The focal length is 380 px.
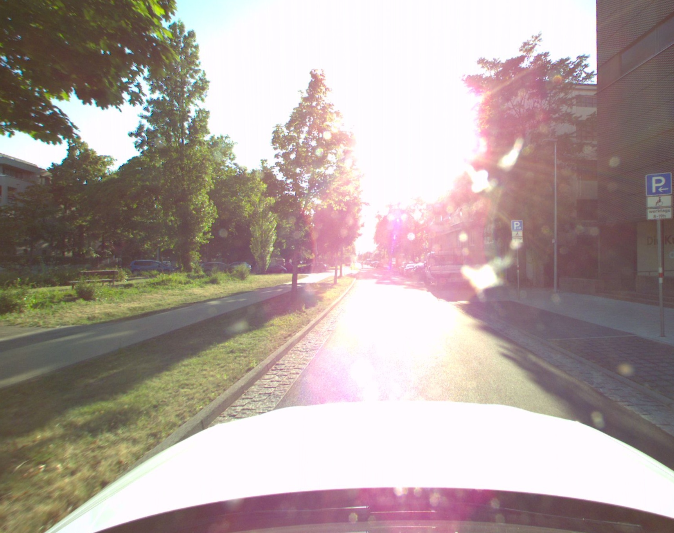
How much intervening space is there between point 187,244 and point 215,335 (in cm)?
2821

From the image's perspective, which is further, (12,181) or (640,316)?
(12,181)

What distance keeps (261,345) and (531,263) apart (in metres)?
19.1

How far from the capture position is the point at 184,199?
32.1 meters

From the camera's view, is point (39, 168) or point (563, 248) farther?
point (39, 168)

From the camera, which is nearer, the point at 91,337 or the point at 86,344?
the point at 86,344

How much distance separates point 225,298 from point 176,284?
4.79m

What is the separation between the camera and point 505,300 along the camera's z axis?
45.7 ft

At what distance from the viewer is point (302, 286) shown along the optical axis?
73.4ft

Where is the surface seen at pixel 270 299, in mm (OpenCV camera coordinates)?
(-2345, 1182, 14541)

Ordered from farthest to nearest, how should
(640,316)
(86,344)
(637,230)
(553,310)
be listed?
(637,230)
(553,310)
(640,316)
(86,344)

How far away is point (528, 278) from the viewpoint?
2125 cm

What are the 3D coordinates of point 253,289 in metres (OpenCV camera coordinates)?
(-3.80, 1.08, 18.82)

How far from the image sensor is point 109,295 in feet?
46.7

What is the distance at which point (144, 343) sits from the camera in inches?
275

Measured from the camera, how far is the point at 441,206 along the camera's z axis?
1667 inches

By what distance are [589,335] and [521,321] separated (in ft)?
6.84

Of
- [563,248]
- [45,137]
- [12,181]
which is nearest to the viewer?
[45,137]

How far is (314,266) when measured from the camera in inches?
2149

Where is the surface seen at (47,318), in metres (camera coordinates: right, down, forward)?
(-6.50, 1.16, 9.74)

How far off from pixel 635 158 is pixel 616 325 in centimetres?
1243

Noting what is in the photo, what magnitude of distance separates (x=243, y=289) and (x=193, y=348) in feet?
44.2

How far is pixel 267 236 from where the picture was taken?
122ft
